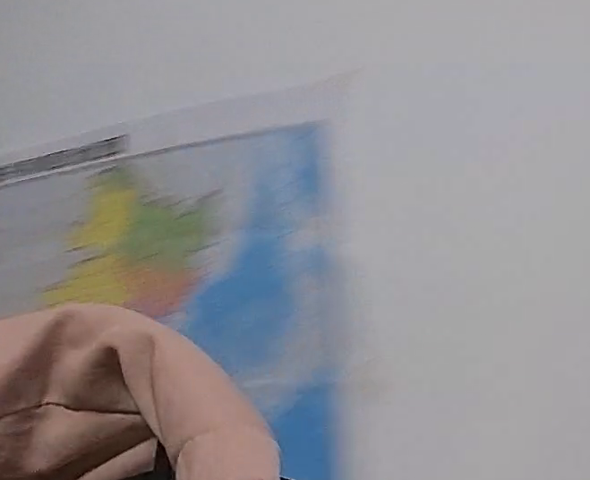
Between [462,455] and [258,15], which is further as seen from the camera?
[258,15]

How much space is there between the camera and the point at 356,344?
22.26 inches

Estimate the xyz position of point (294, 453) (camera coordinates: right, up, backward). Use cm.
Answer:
(0.4, -22.8, -56.6)

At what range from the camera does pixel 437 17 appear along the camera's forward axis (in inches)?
22.87

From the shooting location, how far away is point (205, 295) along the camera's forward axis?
2.016 feet

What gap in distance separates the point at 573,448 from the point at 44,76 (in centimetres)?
82.4

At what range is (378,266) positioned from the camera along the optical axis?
570 millimetres

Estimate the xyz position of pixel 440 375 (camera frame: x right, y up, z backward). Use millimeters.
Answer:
(152, -133, -539)

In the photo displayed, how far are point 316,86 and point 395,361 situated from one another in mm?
310

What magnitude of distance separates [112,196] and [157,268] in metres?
0.115

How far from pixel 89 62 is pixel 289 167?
33.7 centimetres

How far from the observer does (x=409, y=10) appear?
23.28 inches

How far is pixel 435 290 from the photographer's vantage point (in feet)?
1.810

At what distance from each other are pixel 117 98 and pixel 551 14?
54.6 cm

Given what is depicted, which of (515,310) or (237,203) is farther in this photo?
(237,203)

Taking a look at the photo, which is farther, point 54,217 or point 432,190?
point 54,217

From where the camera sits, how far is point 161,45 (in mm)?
675

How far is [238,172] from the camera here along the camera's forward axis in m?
0.622

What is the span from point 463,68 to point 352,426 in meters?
0.400

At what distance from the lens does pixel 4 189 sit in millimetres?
720

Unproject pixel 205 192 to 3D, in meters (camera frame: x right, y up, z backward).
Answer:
(-0.102, 0.055, -0.630)
